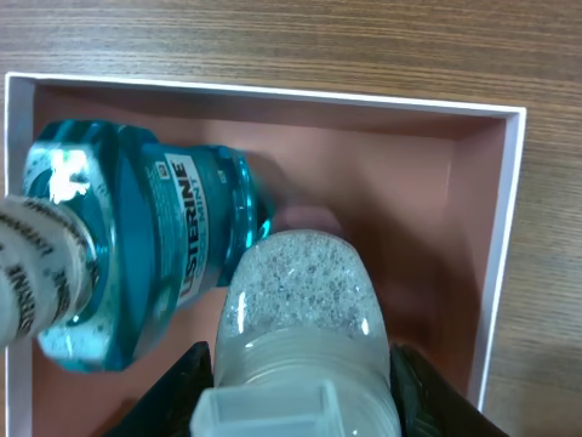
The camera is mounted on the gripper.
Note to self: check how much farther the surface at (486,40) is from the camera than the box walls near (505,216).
7.7 centimeters
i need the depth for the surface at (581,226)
21.1 centimeters
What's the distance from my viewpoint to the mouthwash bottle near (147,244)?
11.4 centimeters
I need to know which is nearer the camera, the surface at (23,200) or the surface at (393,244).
the surface at (23,200)
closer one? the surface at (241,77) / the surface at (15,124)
the surface at (15,124)
